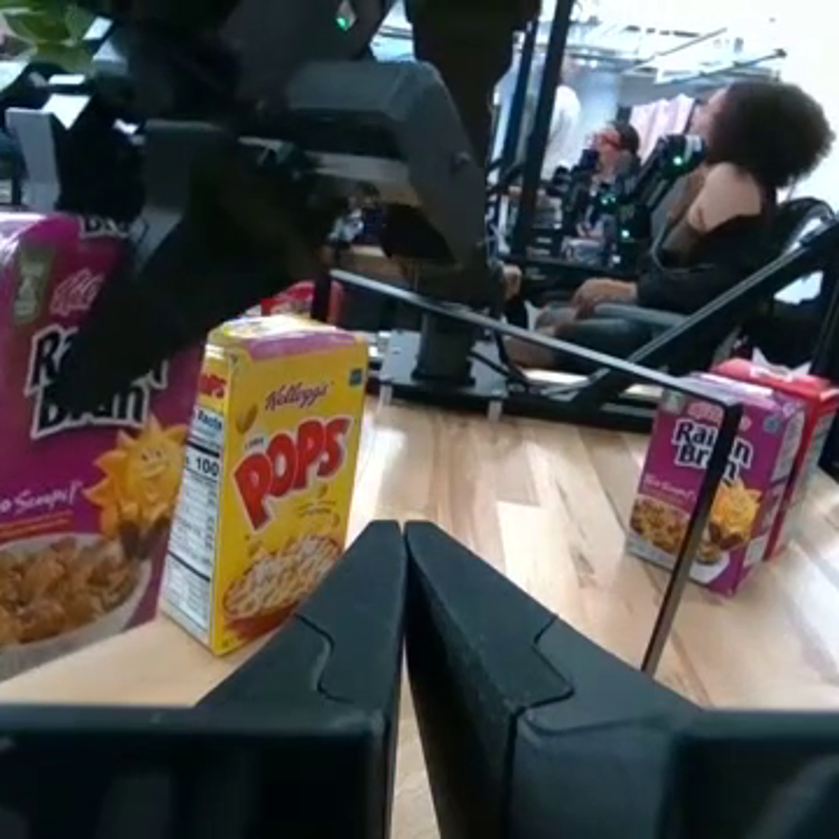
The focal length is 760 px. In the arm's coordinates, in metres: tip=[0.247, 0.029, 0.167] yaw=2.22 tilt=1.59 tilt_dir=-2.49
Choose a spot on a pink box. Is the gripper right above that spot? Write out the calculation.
Pink box: pixel (26, 488)
Going straight down, the gripper lands: below the image
Offset right in the image ≈ -0.092 m
Offset up in the image ≈ 0.087 m
Image right, in the arm's axes = (cos(yaw), sin(yaw)) = (cos(2.22), sin(2.22)) = (-0.605, 0.797)
Image up, in the arm's axes = (-sin(yaw), cos(yaw)) = (-0.797, -0.605)
Move = offset right · image right + offset up · image up = -0.092 · (-0.605, 0.797) + 0.087 · (-0.797, -0.605) = (-0.014, -0.126) m
Target = tip + move = (0.247, 0.029) + (-0.014, -0.126) = (0.233, -0.097) m
Distance to move = √((-0.014)² + (-0.126)²) = 0.127 m
Lined up (within 0.02 m)? 0.127 ≥ 0.02, so no
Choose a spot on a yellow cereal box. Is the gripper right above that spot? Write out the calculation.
Yellow cereal box: pixel (276, 427)
Going straight down, the gripper lands: below the image
Offset right in the image ≈ -0.031 m
Offset up in the image ≈ 0.177 m
Image right, in the arm's axes = (cos(yaw), sin(yaw)) = (cos(2.22), sin(2.22)) = (-0.605, 0.797)
Image up, in the arm's axes = (-sin(yaw), cos(yaw)) = (-0.797, -0.605)
Move = offset right · image right + offset up · image up = -0.031 · (-0.605, 0.797) + 0.177 · (-0.797, -0.605) = (-0.122, -0.132) m
Target = tip + move = (0.247, 0.029) + (-0.122, -0.132) = (0.125, -0.103) m
Distance to move = √((-0.122)² + (-0.132)²) = 0.180 m
Lined up (within 0.02 m)? 0.180 ≥ 0.02, so no
